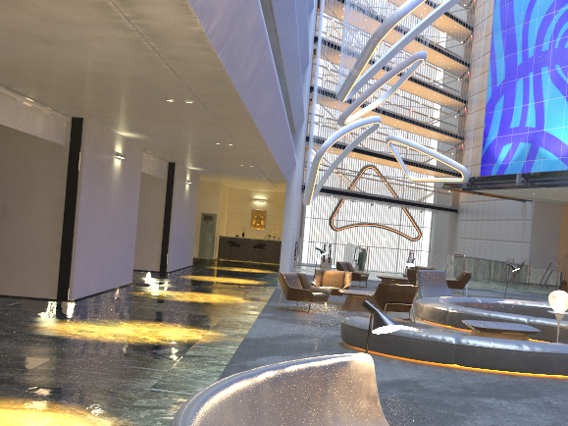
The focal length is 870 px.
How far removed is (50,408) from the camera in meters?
7.59

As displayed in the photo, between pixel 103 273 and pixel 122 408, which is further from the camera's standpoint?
pixel 103 273

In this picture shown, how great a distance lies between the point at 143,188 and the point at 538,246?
26.3 meters

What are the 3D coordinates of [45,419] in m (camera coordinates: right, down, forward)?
(-1.92, 1.68, 7.19)

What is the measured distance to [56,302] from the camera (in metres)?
16.2

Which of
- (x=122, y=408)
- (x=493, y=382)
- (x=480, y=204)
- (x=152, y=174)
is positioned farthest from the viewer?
(x=480, y=204)

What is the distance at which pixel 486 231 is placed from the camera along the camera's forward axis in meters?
54.1

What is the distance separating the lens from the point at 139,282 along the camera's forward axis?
2268 centimetres

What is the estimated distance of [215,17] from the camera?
27.1 ft

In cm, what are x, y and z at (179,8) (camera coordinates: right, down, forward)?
(-87, -170, 738)

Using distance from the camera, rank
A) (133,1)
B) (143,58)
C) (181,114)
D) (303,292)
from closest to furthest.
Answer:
(133,1)
(143,58)
(181,114)
(303,292)

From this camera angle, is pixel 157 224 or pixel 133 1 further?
pixel 157 224

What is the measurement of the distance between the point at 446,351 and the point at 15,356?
17.8ft

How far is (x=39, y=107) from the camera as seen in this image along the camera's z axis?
1480cm

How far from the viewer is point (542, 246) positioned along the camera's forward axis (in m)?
46.4

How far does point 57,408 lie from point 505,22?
3713 centimetres

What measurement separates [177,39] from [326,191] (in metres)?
38.2

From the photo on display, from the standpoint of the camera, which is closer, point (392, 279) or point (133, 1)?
point (133, 1)

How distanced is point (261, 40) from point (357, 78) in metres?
16.3

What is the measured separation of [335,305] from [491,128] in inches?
942

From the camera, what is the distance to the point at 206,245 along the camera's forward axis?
3929 cm

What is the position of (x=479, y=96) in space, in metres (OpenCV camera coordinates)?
(13.19, -7.86, 58.07)

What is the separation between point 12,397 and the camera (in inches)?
313
